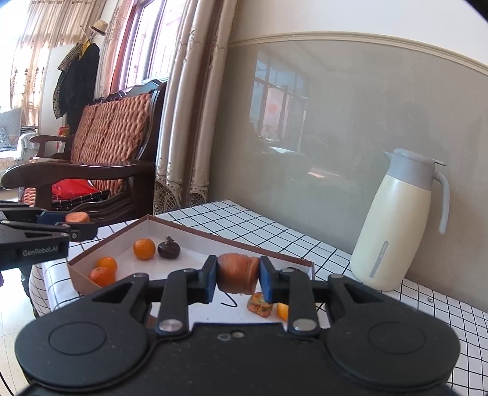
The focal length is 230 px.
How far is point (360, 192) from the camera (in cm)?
50.0
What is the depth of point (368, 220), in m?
0.40
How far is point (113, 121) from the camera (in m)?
1.06
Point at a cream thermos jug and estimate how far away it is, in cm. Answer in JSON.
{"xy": [390, 237], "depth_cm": 34.7}
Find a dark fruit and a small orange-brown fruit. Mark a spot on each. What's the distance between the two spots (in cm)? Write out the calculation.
Dark fruit: at (168, 249), depth ≈ 38.2 cm
Small orange-brown fruit: at (145, 248), depth ≈ 36.1 cm
Gap in the image plane ≈ 3.7 cm
Depth gap = 38.2 − 36.1 = 2.1 cm
Total distance = √(gap in the image plane² + depth gap²) = √(3.7² + 2.1²) = 4.3 cm
